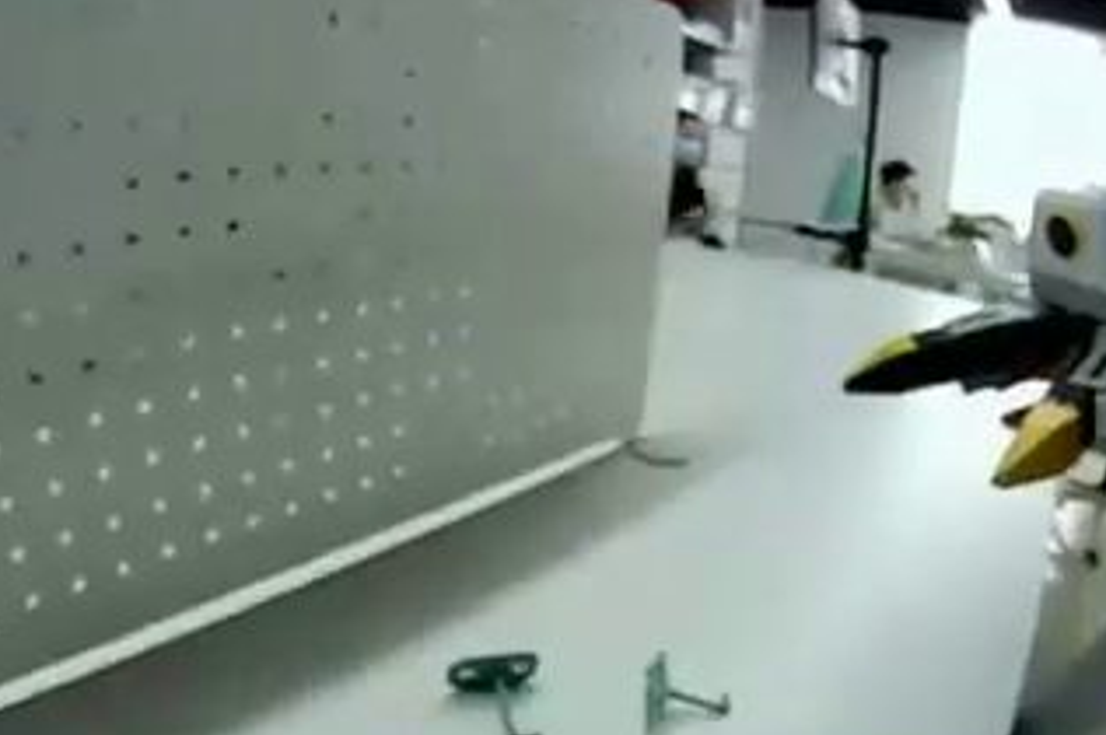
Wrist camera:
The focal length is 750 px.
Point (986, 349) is 173 mm above the work surface.
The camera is 244 mm above the work surface.
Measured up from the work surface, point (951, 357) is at 163 mm.
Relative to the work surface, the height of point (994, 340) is 179 mm.
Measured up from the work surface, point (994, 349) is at 174 mm.
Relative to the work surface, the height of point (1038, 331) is 190 mm.
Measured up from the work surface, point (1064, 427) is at 168 mm.
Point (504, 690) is 0 mm above the work surface.
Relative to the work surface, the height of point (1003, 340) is 180 mm.
